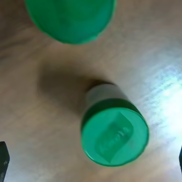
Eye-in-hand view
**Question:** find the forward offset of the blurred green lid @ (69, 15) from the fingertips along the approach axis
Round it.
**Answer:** The blurred green lid @ (69, 15) is 6 centimetres ahead.

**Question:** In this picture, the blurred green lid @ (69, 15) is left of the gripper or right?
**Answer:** The answer is left.

